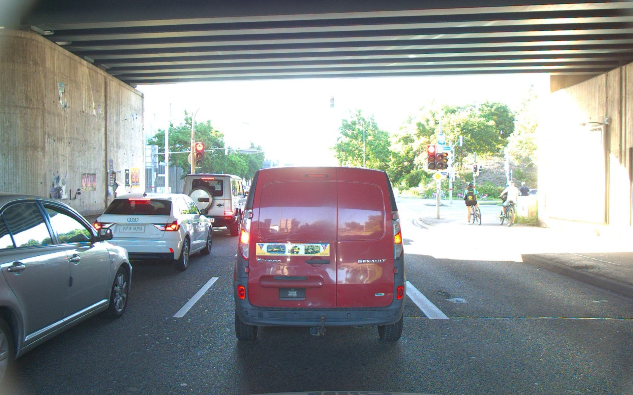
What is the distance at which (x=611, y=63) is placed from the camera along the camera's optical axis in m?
16.9

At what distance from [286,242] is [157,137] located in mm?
73098

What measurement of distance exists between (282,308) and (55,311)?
199cm

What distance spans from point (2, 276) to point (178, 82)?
54.3ft

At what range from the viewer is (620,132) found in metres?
14.7

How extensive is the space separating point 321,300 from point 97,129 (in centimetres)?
1284

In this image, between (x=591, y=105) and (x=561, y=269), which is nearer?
(x=561, y=269)

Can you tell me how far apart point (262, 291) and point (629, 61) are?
1632 centimetres

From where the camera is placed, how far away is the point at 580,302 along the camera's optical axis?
7.68 m

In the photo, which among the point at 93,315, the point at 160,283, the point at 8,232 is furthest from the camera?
the point at 160,283

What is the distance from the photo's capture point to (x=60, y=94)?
13.3m

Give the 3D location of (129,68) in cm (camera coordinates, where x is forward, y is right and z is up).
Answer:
(1774, -641, 400)

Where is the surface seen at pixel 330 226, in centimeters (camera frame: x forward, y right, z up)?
(506, 8, -29)

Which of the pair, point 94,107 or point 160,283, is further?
point 94,107

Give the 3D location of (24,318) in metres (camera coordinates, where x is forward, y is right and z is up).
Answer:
(4.16, -2.32, -0.92)

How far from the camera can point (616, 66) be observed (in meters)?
17.0

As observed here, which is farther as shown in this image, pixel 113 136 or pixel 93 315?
pixel 113 136

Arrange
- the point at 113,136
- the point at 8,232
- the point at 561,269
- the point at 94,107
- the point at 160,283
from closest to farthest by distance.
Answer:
the point at 8,232 → the point at 160,283 → the point at 561,269 → the point at 94,107 → the point at 113,136

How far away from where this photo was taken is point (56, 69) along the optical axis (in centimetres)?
1307

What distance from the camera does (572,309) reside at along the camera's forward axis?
23.6 feet

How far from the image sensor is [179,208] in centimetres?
1030

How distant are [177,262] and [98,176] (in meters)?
7.16

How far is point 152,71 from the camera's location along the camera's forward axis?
1755cm
